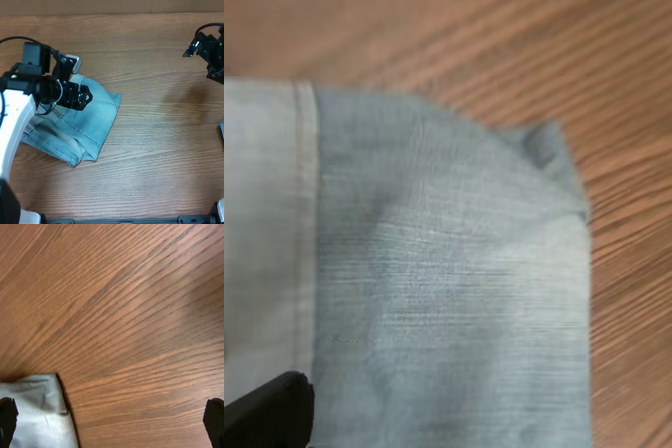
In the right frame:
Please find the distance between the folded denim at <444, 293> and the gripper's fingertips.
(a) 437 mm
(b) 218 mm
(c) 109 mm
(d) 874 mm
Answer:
(c) 109 mm
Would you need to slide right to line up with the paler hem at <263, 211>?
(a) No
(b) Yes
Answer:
(a) No
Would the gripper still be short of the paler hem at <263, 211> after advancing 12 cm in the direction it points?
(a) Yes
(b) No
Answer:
(b) No
